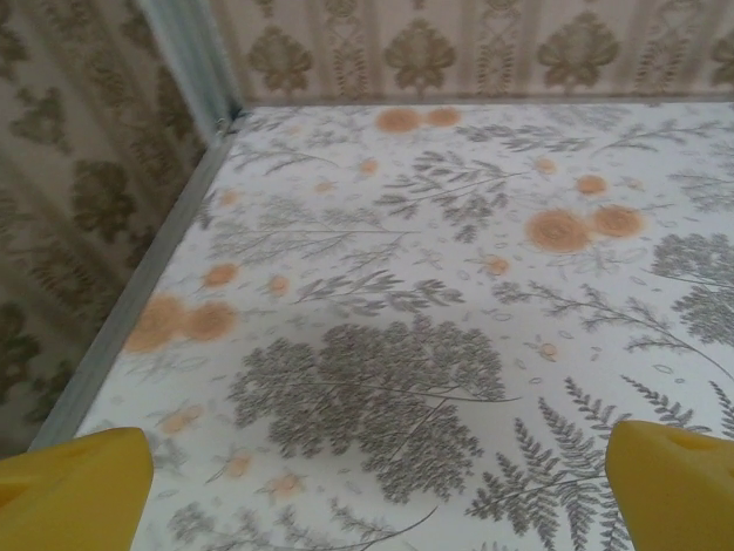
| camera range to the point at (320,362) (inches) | 10.7 |
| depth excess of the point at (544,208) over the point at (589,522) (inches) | 4.8 |
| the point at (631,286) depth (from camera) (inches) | 10.9 |
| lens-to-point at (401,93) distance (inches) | 18.4 |
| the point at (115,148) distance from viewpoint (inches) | 14.9 |
